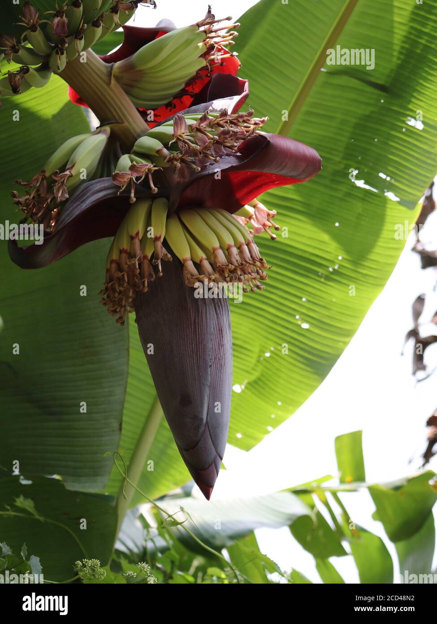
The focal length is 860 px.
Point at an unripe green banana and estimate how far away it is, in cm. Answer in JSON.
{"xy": [157, 50], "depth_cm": 81.0}
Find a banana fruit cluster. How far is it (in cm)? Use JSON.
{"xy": [188, 242], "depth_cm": 77.7}
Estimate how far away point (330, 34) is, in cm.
107.4
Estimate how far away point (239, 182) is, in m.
0.794
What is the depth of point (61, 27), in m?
0.746
